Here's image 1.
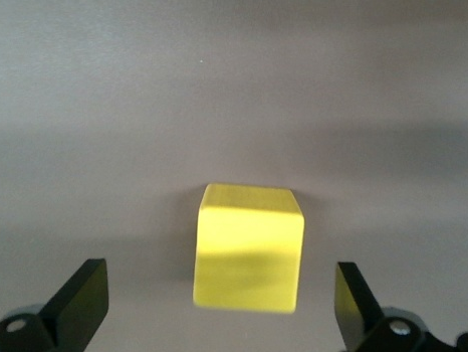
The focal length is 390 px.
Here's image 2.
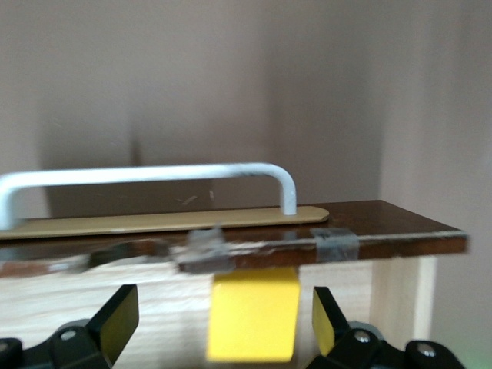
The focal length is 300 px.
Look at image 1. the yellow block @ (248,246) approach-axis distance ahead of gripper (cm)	1.9
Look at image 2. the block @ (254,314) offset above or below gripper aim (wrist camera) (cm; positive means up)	-1.3
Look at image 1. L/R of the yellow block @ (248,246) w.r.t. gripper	right
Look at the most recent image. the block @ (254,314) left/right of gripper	right
